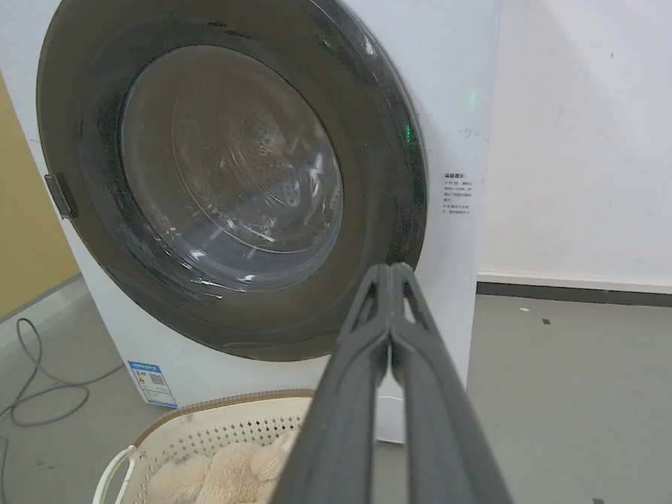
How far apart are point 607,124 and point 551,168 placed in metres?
0.14

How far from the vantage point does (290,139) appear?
46.7cm

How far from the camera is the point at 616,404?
64.2 centimetres

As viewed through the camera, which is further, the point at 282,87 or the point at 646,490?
the point at 646,490

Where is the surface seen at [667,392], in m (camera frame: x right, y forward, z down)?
(0.664, 0.644, 0.284)

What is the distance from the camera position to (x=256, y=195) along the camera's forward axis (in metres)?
0.53

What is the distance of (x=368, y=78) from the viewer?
334 millimetres

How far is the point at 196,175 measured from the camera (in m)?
0.54

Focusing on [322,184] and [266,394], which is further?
[266,394]

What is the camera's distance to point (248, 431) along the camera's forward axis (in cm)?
59.0

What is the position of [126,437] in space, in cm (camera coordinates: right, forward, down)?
(-39.6, 73.4, 35.2)

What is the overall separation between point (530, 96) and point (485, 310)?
536 millimetres

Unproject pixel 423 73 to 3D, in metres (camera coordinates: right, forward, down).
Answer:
(0.084, 0.347, -0.172)

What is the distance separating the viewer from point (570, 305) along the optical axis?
3.036 ft

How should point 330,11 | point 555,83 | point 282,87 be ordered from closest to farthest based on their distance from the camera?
point 330,11
point 282,87
point 555,83

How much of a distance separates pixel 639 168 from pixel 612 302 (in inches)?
14.40

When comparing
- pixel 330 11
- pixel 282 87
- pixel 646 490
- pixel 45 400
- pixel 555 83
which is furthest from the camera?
pixel 45 400

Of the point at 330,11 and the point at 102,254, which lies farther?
the point at 102,254

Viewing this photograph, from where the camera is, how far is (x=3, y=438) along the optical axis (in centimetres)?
76.9

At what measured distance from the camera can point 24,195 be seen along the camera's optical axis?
1048 mm

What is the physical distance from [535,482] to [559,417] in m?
0.15

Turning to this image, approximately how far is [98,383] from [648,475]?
1.10 meters

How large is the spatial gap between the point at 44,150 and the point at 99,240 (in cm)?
12.7
